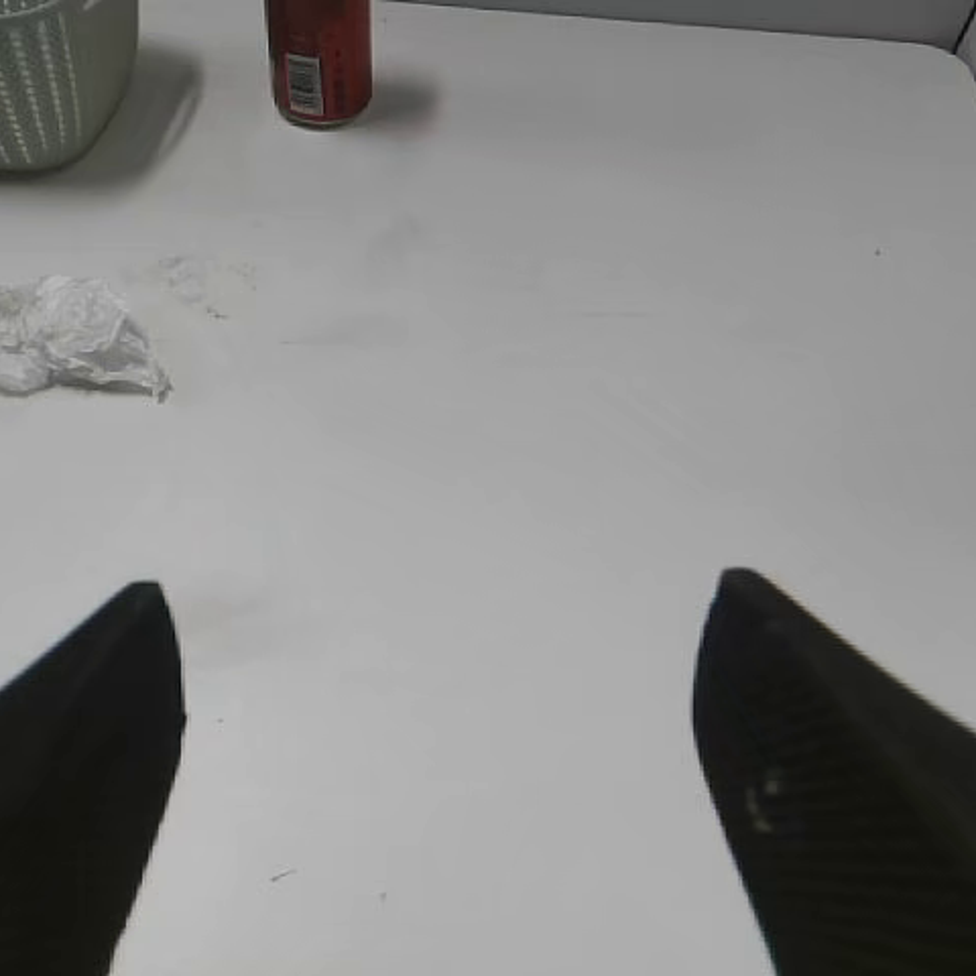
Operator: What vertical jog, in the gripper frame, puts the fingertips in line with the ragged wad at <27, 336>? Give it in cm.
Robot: down by 5.8 centimetres
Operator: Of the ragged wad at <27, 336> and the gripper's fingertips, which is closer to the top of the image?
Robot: the ragged wad at <27, 336>
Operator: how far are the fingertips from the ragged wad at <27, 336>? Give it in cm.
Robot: 35.9 centimetres
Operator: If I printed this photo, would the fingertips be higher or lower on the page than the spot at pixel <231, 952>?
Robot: higher
